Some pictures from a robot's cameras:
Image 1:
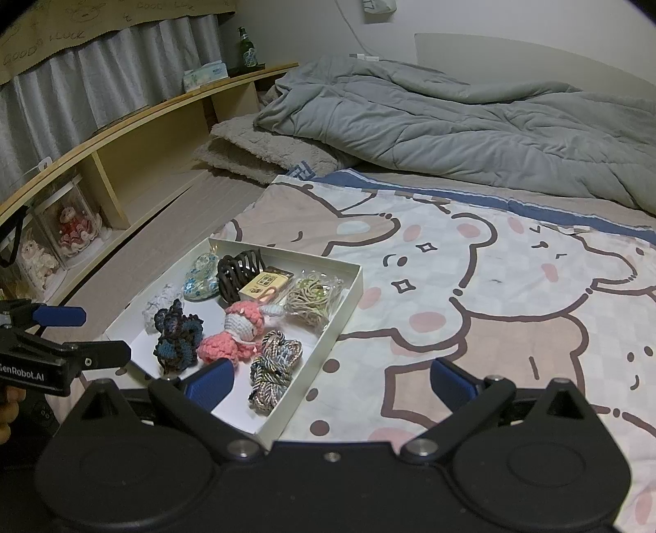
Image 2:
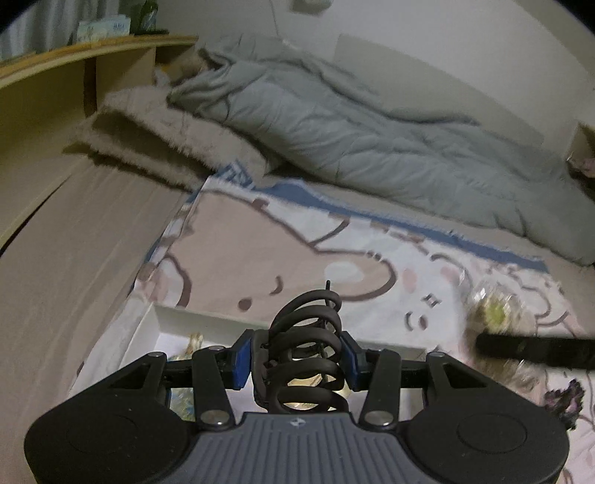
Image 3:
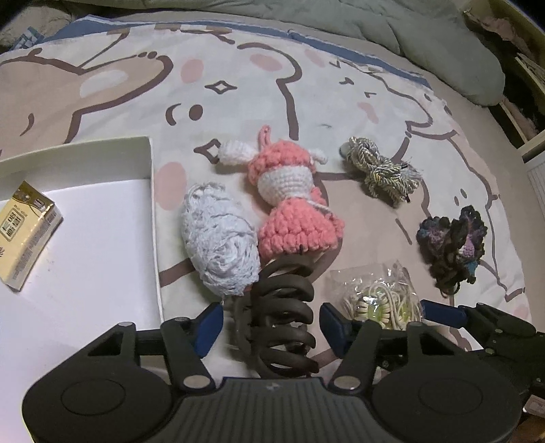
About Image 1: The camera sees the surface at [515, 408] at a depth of 8cm.
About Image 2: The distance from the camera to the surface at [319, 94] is 65cm.
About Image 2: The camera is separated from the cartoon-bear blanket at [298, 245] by 45cm.
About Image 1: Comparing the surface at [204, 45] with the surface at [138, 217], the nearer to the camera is the surface at [138, 217].
